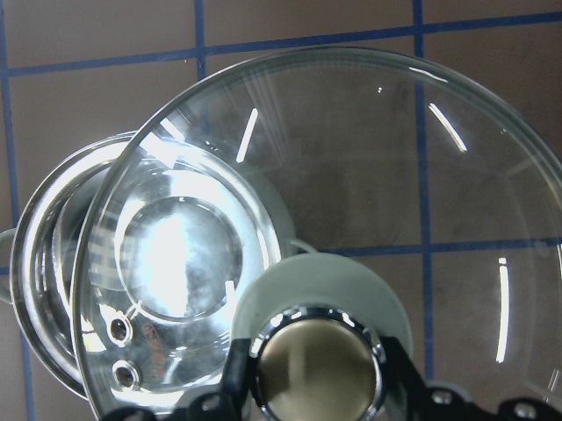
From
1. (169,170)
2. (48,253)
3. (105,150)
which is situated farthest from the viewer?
(48,253)

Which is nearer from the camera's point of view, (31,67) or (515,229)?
(515,229)

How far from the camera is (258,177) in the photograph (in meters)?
0.272

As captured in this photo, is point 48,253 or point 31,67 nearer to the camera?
point 48,253

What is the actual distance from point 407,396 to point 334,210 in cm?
28.5

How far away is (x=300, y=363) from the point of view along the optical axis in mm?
134

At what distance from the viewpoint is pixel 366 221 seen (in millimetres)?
448

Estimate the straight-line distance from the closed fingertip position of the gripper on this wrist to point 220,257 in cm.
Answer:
12.1

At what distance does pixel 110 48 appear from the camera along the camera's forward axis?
47.2 cm

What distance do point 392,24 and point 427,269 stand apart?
27.3cm

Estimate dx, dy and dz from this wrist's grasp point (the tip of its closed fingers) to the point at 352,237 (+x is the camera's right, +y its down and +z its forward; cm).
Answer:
(6.3, -2.7, 29.2)

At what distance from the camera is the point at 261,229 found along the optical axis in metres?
0.281

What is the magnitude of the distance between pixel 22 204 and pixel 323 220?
36.7 centimetres

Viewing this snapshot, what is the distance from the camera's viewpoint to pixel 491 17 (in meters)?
0.434

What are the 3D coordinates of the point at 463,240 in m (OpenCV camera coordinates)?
(0.193, 0.036, 0.444)

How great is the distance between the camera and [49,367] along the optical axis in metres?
0.350

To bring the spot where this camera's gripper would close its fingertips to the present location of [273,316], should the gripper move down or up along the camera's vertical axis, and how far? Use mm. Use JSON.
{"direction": "up", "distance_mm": 20}

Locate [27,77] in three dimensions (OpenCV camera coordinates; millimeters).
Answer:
(-309, -156, 483)

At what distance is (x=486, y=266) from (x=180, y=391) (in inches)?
13.92

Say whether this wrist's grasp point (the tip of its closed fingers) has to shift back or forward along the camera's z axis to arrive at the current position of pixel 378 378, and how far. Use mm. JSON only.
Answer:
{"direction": "back", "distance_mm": 27}

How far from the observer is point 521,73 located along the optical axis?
43.4cm

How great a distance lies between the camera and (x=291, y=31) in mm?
453

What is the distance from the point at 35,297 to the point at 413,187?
38.4cm

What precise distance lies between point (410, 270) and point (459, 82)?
0.303 meters

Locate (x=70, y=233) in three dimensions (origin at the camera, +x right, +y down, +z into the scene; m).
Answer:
(-0.201, 0.024, 0.377)

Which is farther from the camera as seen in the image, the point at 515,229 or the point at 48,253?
the point at 515,229

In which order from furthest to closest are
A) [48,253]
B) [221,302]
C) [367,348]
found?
[48,253], [221,302], [367,348]
